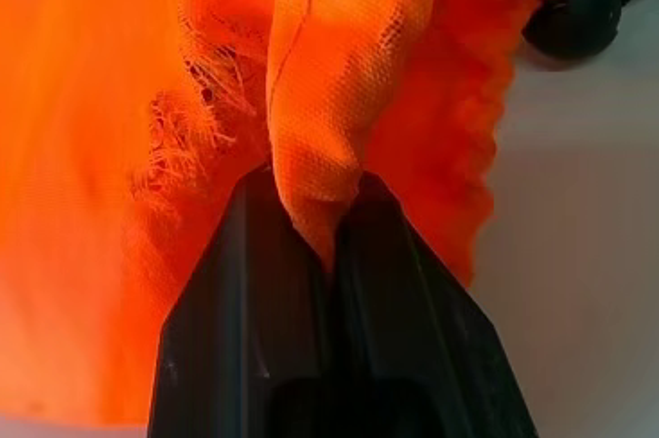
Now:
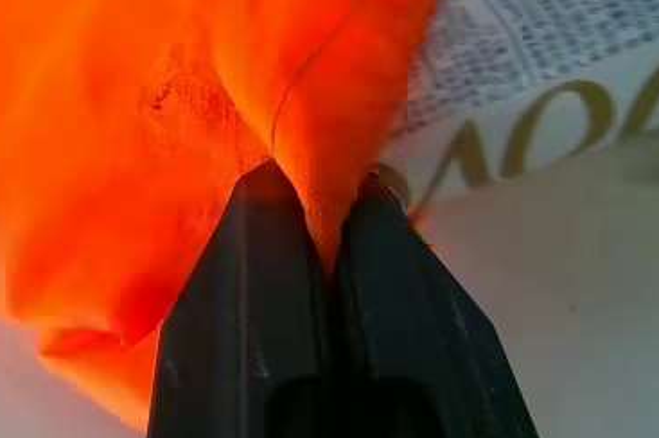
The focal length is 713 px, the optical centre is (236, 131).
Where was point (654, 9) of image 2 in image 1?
moved
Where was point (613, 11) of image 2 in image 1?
moved
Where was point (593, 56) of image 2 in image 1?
moved
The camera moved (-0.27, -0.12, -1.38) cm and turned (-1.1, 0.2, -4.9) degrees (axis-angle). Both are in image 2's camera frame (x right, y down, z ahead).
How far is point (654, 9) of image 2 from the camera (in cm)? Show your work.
Same point in image 1: it moved, so can't triangulate
Depth ~ 10.4 cm
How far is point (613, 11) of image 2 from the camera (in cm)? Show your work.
Same point in image 1: it moved, so can't triangulate
Depth ~ 10.6 cm
